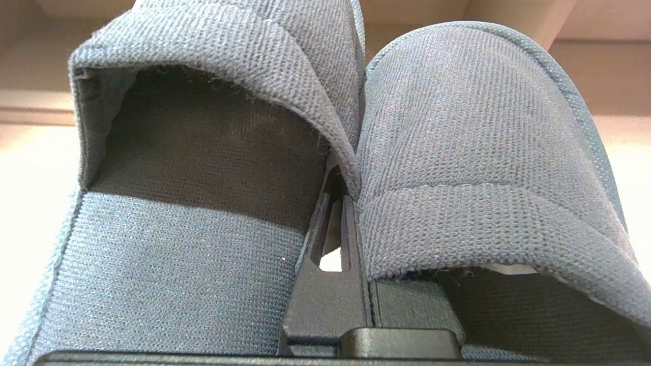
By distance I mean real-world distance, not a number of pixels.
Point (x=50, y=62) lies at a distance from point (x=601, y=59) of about 75 in.
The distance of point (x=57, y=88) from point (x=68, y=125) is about 5 in.
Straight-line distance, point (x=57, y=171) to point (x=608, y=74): 69 in.
